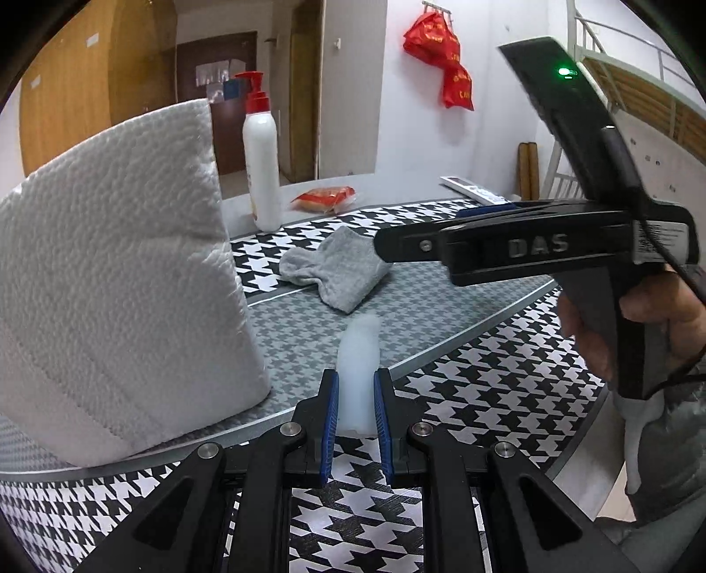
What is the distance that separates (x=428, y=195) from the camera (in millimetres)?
433

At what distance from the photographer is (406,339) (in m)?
0.200

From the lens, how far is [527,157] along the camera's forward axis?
165.0cm

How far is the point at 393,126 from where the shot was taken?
1157 mm

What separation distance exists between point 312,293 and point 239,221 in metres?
0.191

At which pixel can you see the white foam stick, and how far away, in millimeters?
(358, 353), 130 millimeters

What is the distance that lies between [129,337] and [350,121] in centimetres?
168.3

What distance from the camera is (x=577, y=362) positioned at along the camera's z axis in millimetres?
183

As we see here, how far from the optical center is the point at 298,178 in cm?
258.4

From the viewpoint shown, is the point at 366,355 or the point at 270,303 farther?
the point at 270,303

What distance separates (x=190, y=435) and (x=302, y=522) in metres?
0.086

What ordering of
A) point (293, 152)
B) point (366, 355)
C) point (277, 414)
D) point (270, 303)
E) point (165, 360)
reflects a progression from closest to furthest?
point (165, 360), point (366, 355), point (277, 414), point (270, 303), point (293, 152)

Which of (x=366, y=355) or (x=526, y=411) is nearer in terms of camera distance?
(x=366, y=355)

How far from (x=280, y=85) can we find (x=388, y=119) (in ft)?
6.623

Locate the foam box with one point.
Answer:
(119, 273)

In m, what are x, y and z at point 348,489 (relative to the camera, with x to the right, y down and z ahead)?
(-0.004, 0.098, 0.121)

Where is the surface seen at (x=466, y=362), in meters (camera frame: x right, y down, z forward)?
(0.082, 0.042, 0.186)

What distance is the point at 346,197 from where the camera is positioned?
1.160 ft

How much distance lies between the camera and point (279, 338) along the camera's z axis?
0.644 feet
